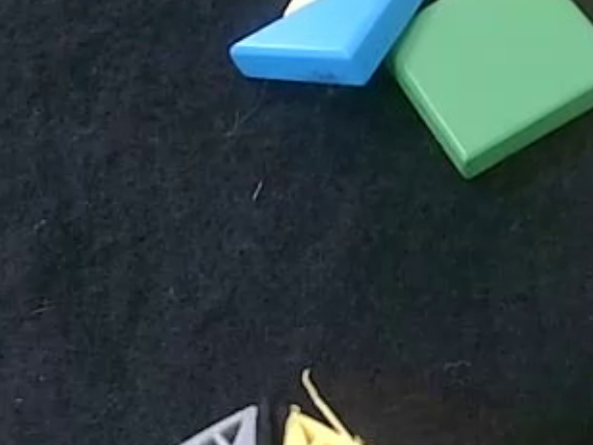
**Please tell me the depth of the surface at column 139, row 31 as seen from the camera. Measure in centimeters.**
20 centimeters

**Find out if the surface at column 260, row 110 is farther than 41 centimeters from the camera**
no

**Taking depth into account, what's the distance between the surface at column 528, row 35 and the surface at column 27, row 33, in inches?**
5 inches

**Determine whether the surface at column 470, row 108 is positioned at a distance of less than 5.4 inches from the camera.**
no

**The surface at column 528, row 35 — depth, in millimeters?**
175 millimeters

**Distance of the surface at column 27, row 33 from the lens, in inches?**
8 inches

